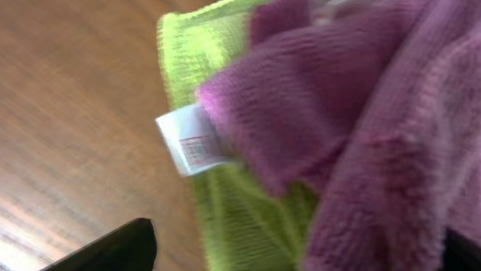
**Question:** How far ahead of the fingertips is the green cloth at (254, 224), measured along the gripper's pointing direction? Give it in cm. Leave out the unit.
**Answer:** 2.9

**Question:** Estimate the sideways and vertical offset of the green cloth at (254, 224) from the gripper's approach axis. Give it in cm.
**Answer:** 1.2 to the left, 2.3 down

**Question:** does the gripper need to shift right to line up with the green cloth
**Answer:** no

